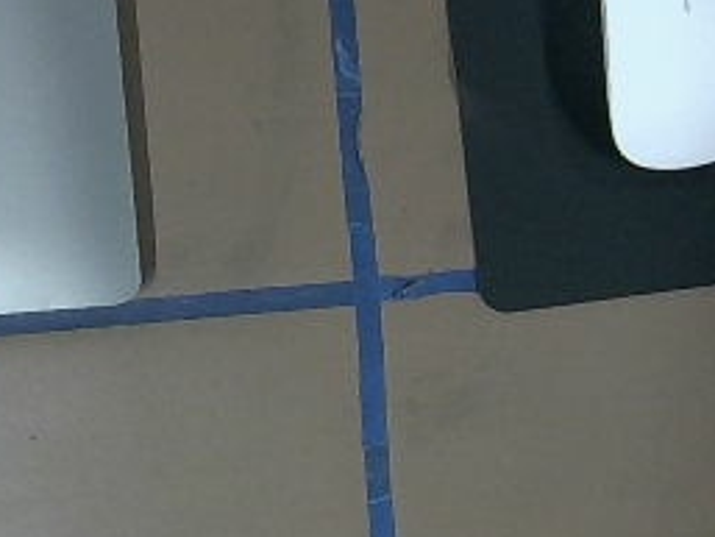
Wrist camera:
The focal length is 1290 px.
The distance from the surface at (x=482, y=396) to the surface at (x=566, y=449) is forty millimetres.
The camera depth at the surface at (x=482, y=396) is five hundred twenty-one millimetres.
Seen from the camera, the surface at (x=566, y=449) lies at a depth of five hundred twenty-six millimetres.
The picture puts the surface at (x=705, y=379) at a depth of five hundred twenty-eight millimetres.
